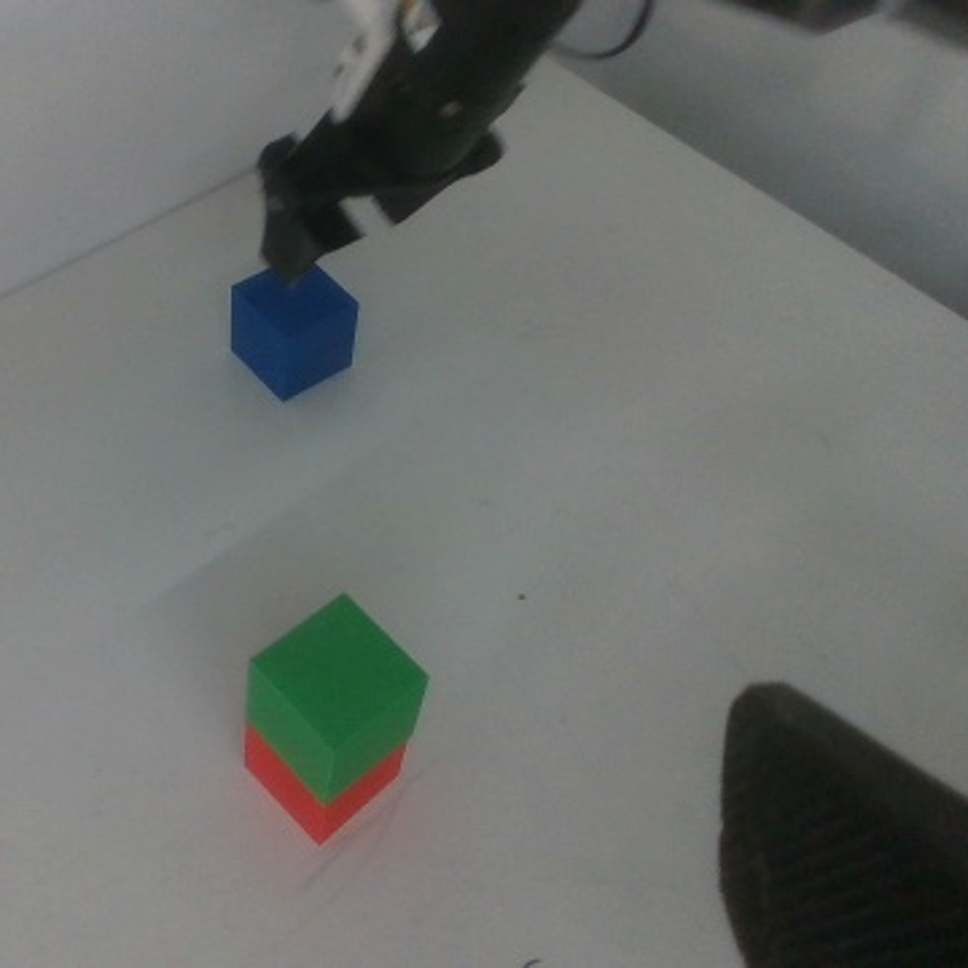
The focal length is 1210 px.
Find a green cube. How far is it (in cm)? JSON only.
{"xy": [334, 681], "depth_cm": 48.0}
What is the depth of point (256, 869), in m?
0.533
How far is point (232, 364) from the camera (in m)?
0.724
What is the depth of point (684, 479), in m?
0.677
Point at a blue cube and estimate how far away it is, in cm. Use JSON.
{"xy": [294, 321], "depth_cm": 68.2}
